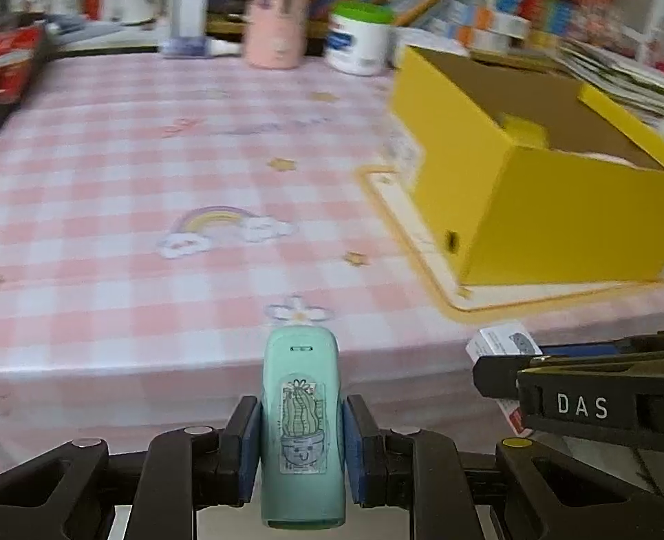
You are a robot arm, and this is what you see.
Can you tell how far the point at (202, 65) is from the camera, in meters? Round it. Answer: 0.69
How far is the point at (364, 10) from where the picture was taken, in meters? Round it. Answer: 0.72
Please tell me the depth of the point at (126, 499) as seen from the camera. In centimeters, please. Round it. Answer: 9
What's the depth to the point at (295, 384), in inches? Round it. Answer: 6
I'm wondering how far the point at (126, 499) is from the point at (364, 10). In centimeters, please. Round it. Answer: 78
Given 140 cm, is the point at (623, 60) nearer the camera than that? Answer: yes
